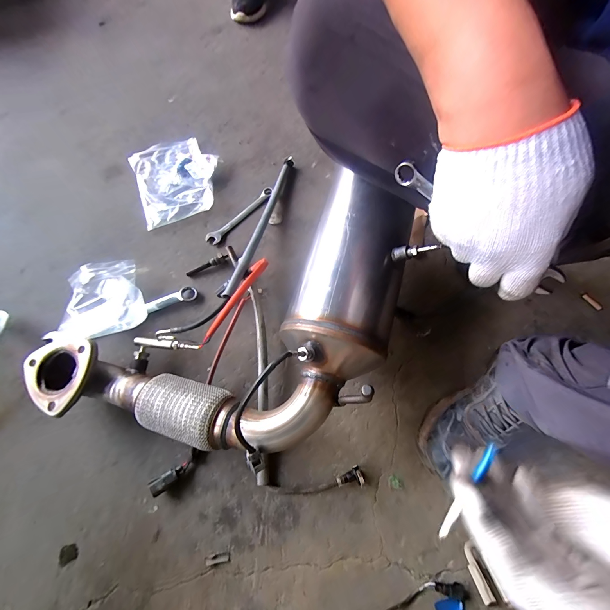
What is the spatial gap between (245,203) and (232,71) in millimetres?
557

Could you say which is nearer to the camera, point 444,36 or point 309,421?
point 444,36

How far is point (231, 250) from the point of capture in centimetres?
57.1

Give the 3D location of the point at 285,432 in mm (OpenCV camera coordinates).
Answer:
(-24, 156, 350)

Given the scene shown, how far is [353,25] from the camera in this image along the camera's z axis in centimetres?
26.5

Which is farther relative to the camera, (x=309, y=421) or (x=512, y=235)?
(x=309, y=421)

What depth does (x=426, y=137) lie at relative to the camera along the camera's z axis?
11.87 inches

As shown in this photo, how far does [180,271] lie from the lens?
57.9cm

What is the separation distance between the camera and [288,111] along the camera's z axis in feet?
2.578

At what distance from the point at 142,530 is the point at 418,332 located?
21.60 inches

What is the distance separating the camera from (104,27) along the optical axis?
1.187 m

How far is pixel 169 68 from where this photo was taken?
2.696 ft

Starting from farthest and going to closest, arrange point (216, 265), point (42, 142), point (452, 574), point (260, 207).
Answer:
point (42, 142), point (260, 207), point (216, 265), point (452, 574)

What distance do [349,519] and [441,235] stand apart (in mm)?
431

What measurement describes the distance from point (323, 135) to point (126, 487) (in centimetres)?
58.4

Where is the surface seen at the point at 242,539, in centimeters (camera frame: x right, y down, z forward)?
(-9.3, 34.7, 42.4)

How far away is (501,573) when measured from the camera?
0.150 m

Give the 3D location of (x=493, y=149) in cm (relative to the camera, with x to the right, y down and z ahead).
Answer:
(12.2, -10.0, 18.5)

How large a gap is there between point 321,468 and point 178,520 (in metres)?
0.226

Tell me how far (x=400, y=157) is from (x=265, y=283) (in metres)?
0.328

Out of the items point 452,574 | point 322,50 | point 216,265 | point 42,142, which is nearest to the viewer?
point 322,50

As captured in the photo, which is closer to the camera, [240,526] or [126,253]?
[240,526]

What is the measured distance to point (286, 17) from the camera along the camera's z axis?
1.072 m
